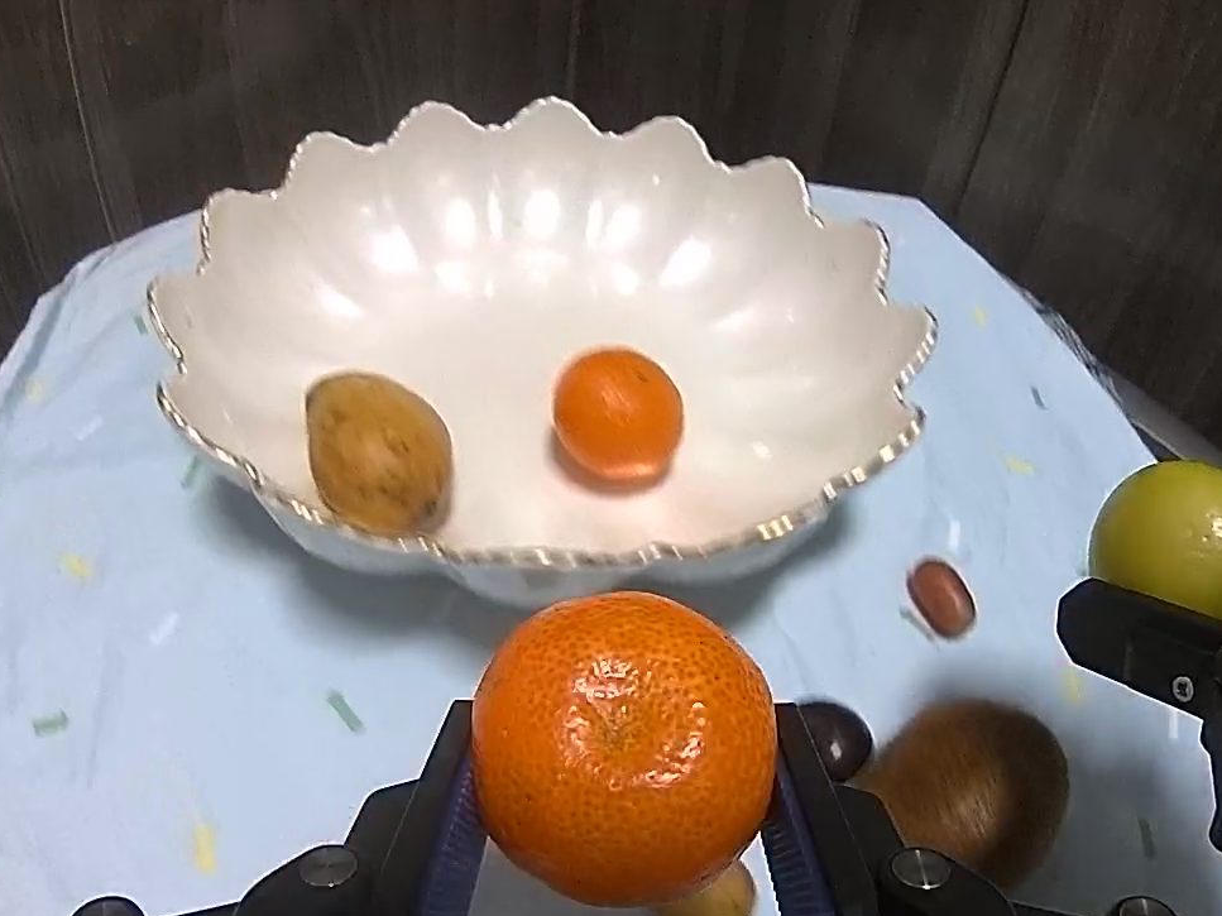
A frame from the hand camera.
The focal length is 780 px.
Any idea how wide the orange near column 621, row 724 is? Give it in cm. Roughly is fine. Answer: 4 centimeters.
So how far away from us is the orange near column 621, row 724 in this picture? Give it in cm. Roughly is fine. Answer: 9 centimeters.
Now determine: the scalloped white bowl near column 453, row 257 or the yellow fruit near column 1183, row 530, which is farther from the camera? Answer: The scalloped white bowl.
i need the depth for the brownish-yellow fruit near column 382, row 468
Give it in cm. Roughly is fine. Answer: 22 centimeters.
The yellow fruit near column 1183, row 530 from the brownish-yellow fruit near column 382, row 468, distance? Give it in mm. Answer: 204 millimeters.
